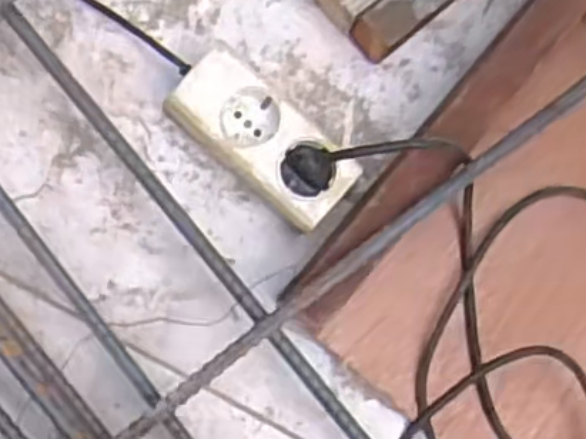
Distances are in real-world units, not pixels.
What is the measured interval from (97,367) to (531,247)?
1.063ft

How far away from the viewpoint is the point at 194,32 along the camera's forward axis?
65.0 cm

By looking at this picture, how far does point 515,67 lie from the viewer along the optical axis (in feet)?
2.12

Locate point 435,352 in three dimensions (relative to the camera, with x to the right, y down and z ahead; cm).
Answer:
(10.1, 9.7, 63.9)

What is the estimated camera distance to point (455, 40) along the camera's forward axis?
69.1 centimetres

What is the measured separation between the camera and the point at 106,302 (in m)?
0.61

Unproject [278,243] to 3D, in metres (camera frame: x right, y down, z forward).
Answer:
(-0.012, 0.018, 0.642)

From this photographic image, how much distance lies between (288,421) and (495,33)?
329mm

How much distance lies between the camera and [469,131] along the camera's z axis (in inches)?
24.98

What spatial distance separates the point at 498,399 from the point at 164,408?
0.25m

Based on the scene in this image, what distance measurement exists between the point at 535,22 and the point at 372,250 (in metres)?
0.21

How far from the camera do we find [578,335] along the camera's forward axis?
2.189 feet

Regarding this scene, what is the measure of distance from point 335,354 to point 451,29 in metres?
0.26

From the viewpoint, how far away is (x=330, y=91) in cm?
66.7

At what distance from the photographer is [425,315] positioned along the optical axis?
64.3 centimetres

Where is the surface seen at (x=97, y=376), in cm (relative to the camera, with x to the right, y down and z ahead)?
(-13.6, 10.9, 59.0)

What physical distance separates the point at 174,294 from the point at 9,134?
0.539 ft

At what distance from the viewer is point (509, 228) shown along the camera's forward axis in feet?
2.17
